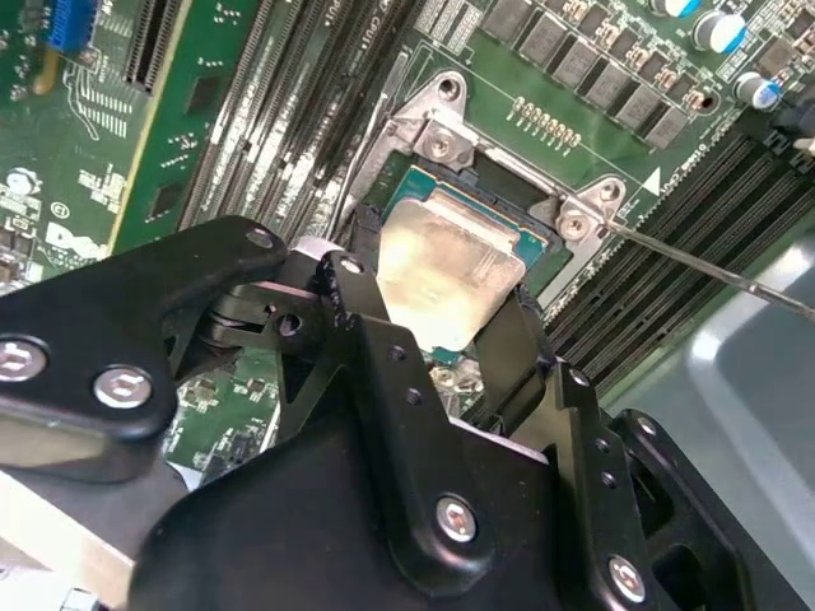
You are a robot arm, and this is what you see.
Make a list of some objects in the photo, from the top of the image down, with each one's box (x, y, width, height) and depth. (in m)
- green motherboard: [0, 0, 815, 481], 0.136 m
- black memory slot: [124, 0, 56, 93], 0.116 m
- blue and silver capacitor: [693, 10, 55, 45], 0.116 m
- thin metal rod: [325, 52, 84, 187], 0.152 m
- blue and silver capacitor: [735, 71, 48, 40], 0.125 m

